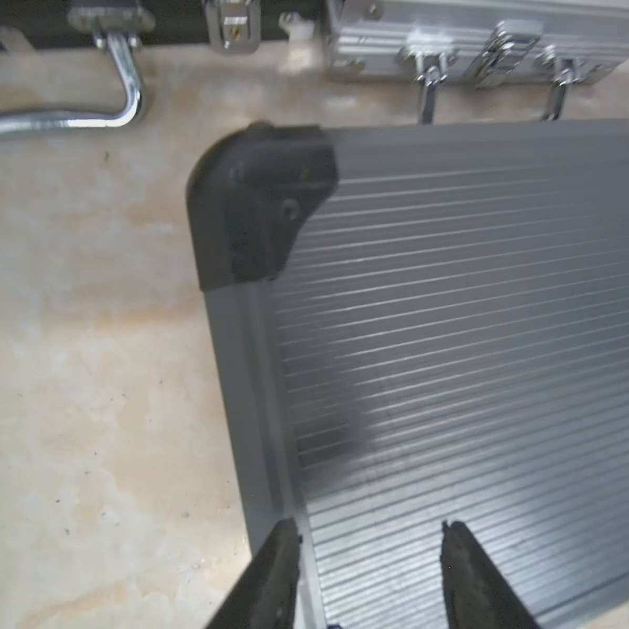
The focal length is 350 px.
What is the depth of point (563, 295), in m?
0.14
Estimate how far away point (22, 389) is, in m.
0.18
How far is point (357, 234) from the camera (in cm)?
11.7
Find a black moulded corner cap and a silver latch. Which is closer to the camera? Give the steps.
Black moulded corner cap: pixel (262, 177), depth ≈ 10.8 cm
Silver latch: pixel (231, 20), depth ≈ 17.2 cm
Comparison: 10.8 < 17.2
Answer: black moulded corner cap
